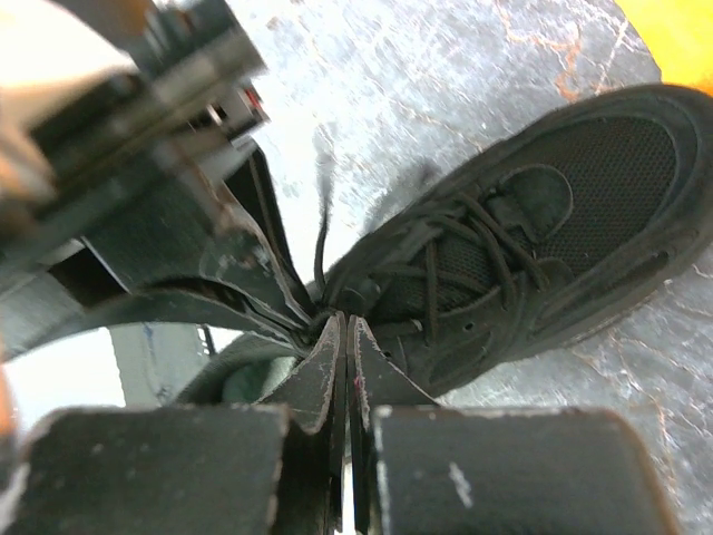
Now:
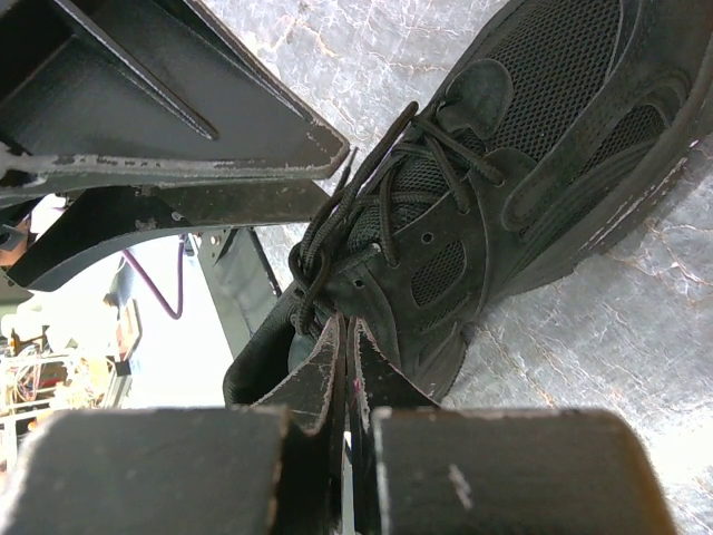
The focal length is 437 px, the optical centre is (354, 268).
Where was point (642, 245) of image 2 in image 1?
[599, 348]
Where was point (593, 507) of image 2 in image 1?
on the gripper
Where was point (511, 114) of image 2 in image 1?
[565, 228]
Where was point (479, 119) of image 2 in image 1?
[533, 222]
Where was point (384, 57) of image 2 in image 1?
[384, 90]
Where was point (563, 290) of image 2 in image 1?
[521, 369]
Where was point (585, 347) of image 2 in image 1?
hidden
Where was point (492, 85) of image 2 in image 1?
[553, 195]
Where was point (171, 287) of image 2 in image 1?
hidden
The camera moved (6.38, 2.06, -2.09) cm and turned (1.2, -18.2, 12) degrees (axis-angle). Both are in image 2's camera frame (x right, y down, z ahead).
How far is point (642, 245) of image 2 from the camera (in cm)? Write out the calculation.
Match in image 1: (599, 348)
Lens distortion: small
Corrected for the turn = (599, 348) rotated by (-1.2, 18.2, -12) degrees = (849, 297)
Disparity in x = 849 - 642 = 207 px
Pixels from centre = 849 - 354 = 495 px
Depth = (focal length * move right - pixels from centre * move ahead) / disparity = (437 * 6.38 - 495 * (-2.09)) / 207 = (2788.06 - (-1034.55)) / 207 = 3822.61 / 207 = 18.5 cm
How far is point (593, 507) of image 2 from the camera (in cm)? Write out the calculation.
Match in image 1: it moves with the camera, so can't triangulate
Depth ≈ 3.0 cm
